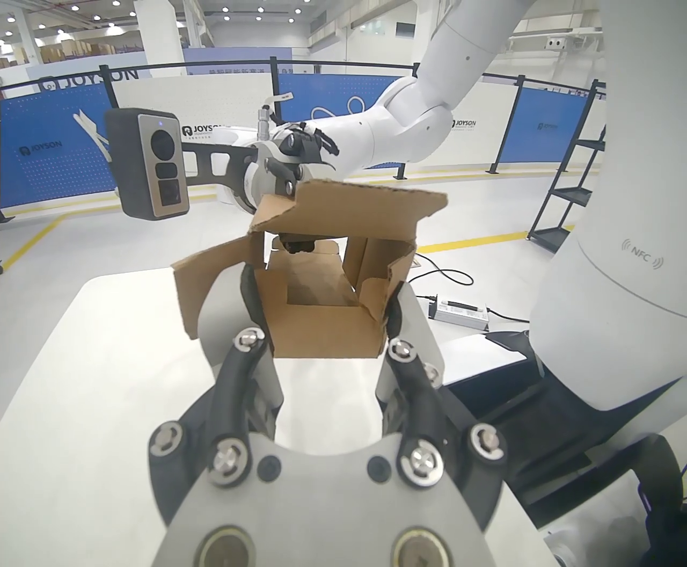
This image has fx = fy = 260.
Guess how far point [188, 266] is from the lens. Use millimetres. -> 94 millimetres
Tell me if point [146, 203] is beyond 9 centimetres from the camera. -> yes
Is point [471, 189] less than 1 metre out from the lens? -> no
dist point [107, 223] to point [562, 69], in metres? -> 6.562 metres
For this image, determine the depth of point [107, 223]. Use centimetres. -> 225.9 centimetres
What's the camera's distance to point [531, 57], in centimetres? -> 383.9 centimetres
